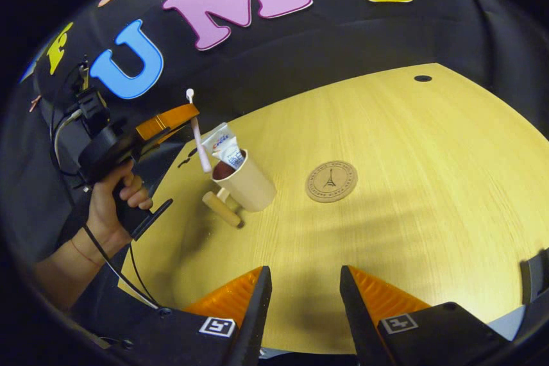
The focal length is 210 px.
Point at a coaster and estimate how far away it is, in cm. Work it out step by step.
Position in the image: (332, 179)
Edge pixels: (306, 181), (356, 181)
Size in the image = 356 − 306 = 50 px
Physical size ≈ 8.8 cm
Distance from the camera = focal length × physical size ÷ size in the image = 210 × 8.8 ÷ 50 = 37.0 cm
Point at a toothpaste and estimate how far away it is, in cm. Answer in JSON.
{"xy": [220, 147], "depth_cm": 29.6}
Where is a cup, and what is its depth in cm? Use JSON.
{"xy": [246, 185], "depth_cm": 32.5}
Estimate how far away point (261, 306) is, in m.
0.10
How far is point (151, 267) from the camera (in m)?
0.39
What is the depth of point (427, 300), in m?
0.15
